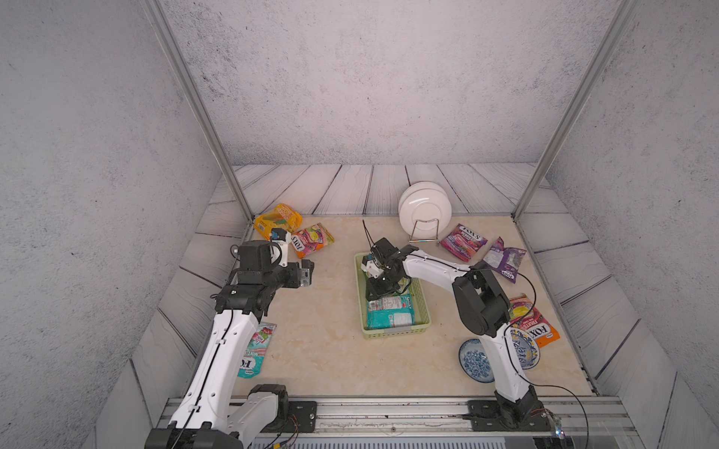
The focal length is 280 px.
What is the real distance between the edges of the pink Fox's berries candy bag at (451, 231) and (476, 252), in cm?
12.6
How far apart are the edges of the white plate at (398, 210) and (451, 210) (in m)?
0.199
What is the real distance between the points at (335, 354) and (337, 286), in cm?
24.1
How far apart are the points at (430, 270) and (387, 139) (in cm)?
54.6
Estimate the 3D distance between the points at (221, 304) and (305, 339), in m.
0.435
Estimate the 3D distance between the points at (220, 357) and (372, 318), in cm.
52.8
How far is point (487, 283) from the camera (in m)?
0.587
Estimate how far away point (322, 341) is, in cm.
88.4
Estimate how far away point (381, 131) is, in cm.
98.0
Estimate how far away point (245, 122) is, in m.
0.952
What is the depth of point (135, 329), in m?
0.660
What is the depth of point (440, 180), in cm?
112.8
